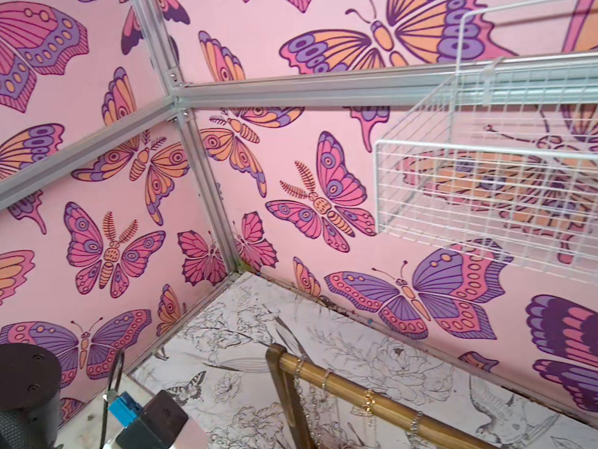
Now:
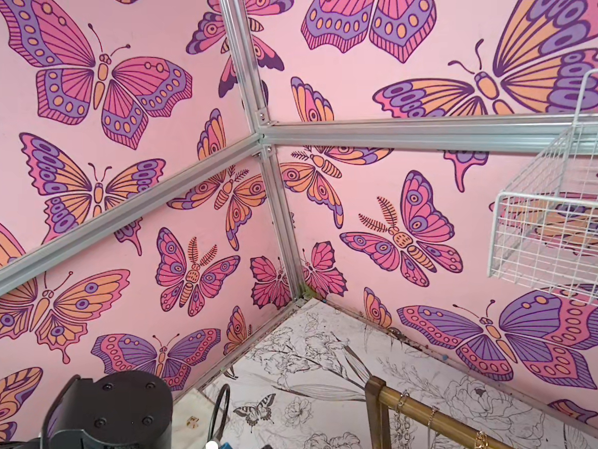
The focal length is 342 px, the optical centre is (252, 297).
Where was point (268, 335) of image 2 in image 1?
[201, 312]
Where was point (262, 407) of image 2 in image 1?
[192, 385]
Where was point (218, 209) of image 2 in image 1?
[134, 180]
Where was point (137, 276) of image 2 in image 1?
[43, 257]
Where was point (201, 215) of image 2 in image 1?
[115, 188]
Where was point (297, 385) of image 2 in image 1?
[227, 360]
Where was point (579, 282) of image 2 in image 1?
[473, 236]
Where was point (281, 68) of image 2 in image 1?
[187, 21]
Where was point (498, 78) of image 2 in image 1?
[392, 28]
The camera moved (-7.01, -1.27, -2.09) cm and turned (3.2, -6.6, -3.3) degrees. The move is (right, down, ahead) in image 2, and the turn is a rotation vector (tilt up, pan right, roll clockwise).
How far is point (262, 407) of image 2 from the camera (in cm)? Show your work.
Same point in image 1: (192, 385)
Lens distortion: small, but non-square pixels can throw off triangulation
Estimated depth ≈ 68.8 cm
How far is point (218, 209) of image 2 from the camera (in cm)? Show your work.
Same point in image 1: (134, 180)
Lens distortion: small, but non-square pixels can throw off triangulation
Estimated depth ≈ 74.5 cm
